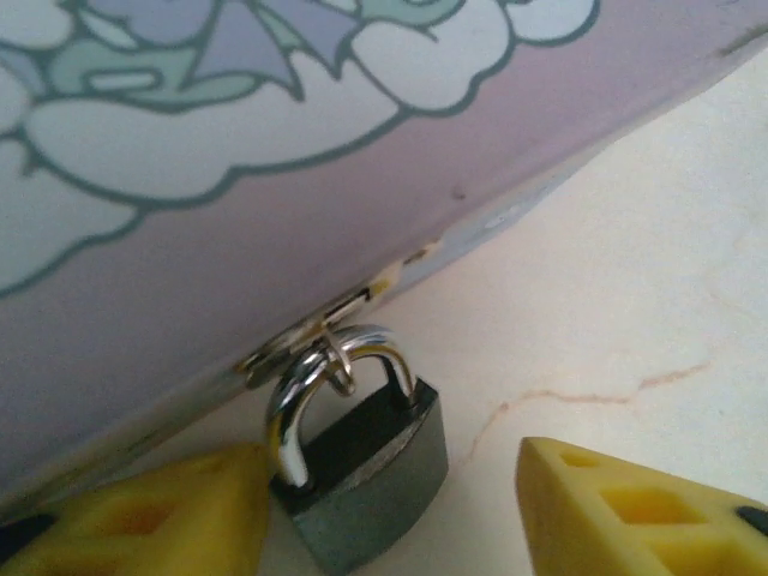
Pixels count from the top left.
Question: gap between jaw tips and the padlock near (366, 462)?
Answer: 1.2cm

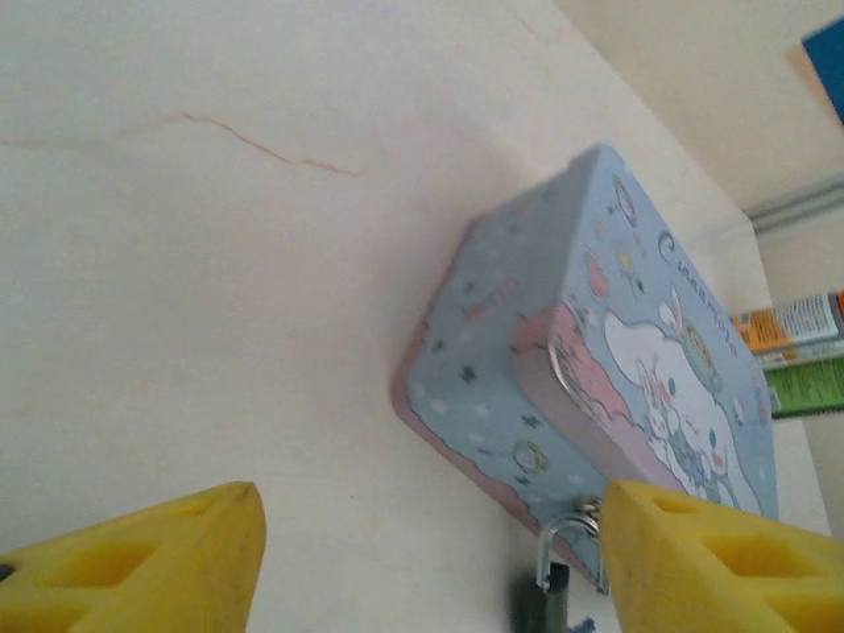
Question: gap between jaw tips and the padlock near (545, 600)?
A. 9.2cm B. 13.6cm
Answer: B.

